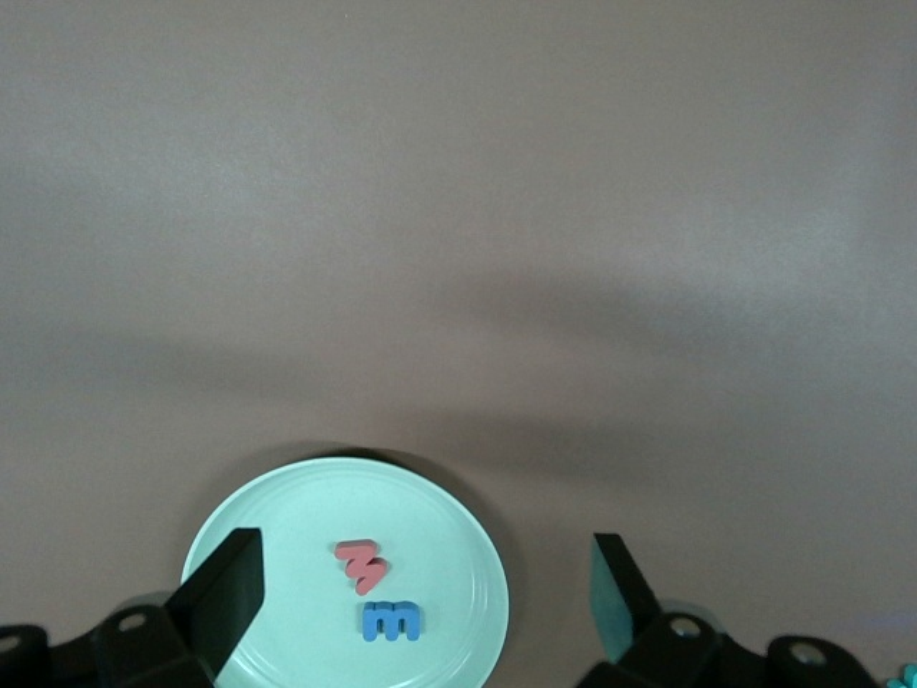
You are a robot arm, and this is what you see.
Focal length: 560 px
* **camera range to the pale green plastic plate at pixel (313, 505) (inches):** 14
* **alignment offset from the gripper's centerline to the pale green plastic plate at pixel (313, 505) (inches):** left 3 and down 2
